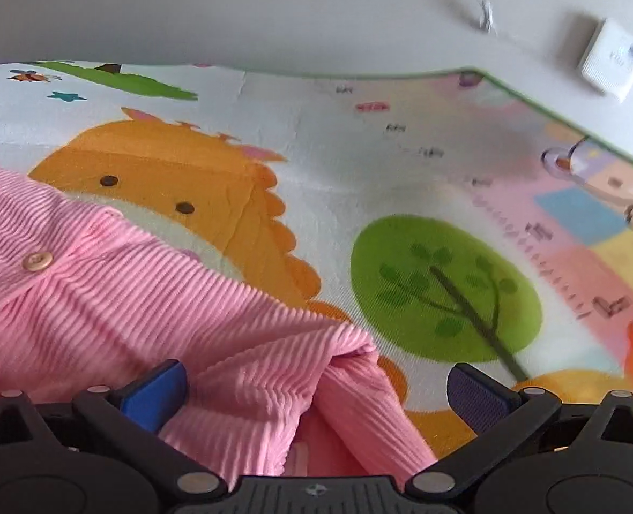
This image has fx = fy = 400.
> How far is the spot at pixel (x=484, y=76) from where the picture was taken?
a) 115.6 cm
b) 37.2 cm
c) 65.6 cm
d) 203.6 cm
c
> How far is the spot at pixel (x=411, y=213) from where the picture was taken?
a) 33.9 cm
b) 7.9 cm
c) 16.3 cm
a
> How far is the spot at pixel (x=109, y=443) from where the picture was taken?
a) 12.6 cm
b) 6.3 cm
b
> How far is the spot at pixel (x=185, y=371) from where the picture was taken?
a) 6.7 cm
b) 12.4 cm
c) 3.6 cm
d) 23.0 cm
b
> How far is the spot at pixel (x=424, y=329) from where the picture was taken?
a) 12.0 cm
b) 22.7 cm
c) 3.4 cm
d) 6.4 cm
b
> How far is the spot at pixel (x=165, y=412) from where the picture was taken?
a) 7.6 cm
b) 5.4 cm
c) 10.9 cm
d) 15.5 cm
c
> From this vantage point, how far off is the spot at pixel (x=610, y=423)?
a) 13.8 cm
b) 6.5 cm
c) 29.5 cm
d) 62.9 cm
b
